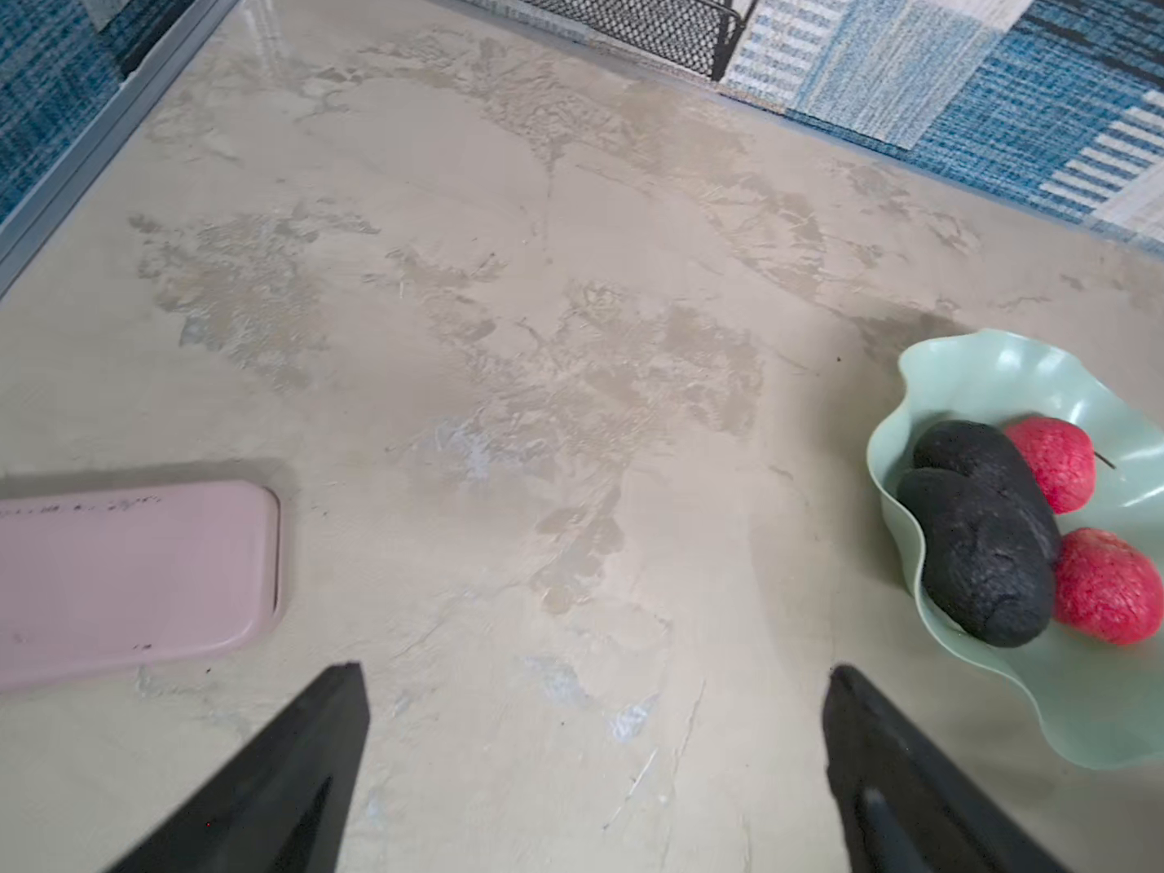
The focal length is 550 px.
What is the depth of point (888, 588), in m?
0.331
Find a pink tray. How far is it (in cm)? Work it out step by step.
Position in the image: (4, 594)
Edges: (48, 498), (64, 677)
Size in the image = sqrt((64 - 48)^2 + (677 - 498)^2) = 180 px
True size ≈ 6.7 cm
Distance = focal length * true size / size in the image = 550 * 6.7 / 180 = 20.5 cm
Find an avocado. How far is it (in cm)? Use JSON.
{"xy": [988, 577], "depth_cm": 27.6}
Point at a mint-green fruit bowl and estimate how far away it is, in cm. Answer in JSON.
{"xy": [1151, 699], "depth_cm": 29.6}
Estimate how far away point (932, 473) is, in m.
0.309
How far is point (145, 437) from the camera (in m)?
0.274
